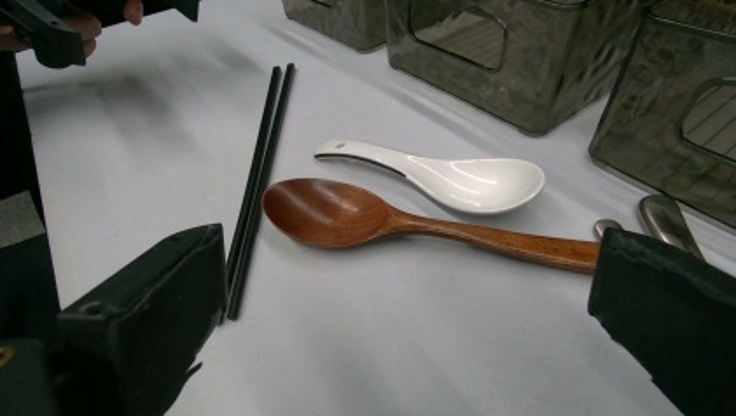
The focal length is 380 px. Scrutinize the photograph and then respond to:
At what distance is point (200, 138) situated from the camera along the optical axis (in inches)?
10.78

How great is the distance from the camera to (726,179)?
0.535ft

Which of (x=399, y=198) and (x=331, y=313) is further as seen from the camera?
(x=399, y=198)

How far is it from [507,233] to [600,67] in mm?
132

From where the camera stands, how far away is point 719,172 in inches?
6.43

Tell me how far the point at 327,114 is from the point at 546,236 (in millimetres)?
173

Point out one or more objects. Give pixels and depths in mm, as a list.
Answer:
- wooden spoon (348, 212): 188 mm

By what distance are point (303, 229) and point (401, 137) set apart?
0.327ft

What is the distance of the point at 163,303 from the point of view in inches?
2.44

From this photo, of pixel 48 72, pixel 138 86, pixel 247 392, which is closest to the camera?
pixel 247 392

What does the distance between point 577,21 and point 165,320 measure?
0.212 meters

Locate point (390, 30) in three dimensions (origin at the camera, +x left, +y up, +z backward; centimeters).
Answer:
(-1.8, 13.6, -29.1)

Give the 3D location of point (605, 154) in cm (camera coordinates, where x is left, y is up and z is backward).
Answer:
(-12.7, 2.9, -20.2)

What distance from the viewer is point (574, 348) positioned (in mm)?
144

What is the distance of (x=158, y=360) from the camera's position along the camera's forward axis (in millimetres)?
60

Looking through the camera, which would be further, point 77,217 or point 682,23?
point 77,217

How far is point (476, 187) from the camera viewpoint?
0.191 metres

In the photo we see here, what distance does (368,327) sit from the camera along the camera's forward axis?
6.28 inches
